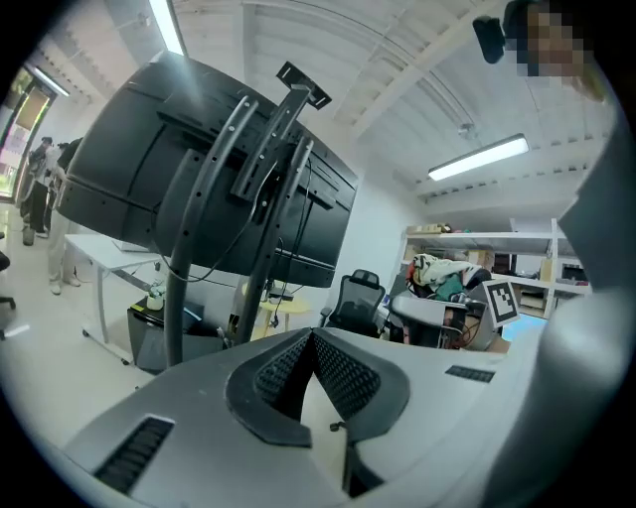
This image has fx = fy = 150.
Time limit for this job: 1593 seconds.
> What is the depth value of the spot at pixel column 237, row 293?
121.4 cm
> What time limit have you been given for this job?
1593 seconds
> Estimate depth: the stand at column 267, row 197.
48.4 cm
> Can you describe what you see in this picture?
I see a fisheye view of a bright workshop-like room with the back of a large screen on a stand, an office chair, tables, cluttered shelves and some people.
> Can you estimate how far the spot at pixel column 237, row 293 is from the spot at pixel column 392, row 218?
244.8 cm
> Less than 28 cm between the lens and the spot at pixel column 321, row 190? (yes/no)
no
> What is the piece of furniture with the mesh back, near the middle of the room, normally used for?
It is normally used for sitting on.
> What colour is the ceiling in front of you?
White
